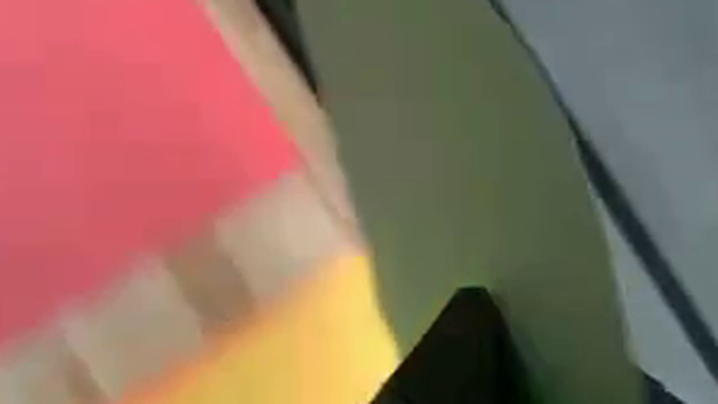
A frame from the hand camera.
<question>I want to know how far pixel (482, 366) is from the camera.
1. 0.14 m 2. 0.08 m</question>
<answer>2.</answer>
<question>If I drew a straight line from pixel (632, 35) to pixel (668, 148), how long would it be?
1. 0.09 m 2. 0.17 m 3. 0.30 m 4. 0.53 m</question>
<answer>3.</answer>
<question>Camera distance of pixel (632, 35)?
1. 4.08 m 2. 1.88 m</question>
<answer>2.</answer>
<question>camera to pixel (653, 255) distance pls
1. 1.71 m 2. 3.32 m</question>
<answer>1.</answer>
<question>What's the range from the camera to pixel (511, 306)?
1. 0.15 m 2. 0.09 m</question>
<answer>2.</answer>
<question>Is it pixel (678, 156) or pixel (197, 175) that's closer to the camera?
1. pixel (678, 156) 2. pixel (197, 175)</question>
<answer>2.</answer>
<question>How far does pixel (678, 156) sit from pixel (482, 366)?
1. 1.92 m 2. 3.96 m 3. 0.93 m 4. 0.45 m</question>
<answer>1.</answer>
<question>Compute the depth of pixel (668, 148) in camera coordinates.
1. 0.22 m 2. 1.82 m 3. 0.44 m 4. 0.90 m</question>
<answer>2.</answer>
